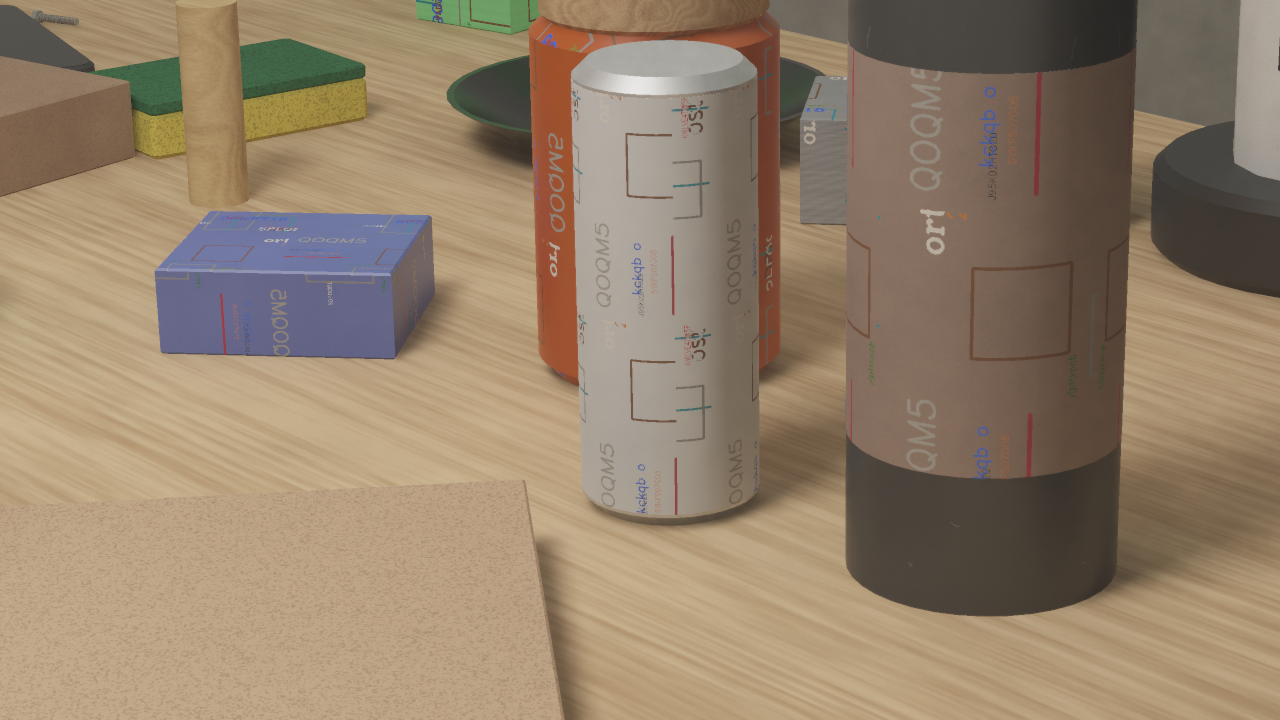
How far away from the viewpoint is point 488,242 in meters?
1.137

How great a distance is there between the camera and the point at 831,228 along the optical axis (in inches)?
45.13

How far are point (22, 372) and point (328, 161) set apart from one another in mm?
274

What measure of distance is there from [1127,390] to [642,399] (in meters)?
0.197

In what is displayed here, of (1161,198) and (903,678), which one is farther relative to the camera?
(1161,198)

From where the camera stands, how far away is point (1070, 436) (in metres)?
0.790

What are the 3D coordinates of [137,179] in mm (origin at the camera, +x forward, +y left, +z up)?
(1231, 208, 75)

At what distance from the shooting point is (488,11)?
1473mm

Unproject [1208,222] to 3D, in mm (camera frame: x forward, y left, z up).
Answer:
(1063, -204, 49)

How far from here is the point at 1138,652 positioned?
2.552 feet

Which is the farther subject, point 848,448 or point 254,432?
point 254,432

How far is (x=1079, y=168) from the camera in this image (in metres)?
0.765

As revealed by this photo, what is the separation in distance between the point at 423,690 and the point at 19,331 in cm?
38.1

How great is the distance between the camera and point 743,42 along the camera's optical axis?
936 millimetres

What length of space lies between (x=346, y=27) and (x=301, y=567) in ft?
2.429

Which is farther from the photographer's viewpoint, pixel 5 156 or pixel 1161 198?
pixel 5 156

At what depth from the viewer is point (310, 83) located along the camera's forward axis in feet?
4.241
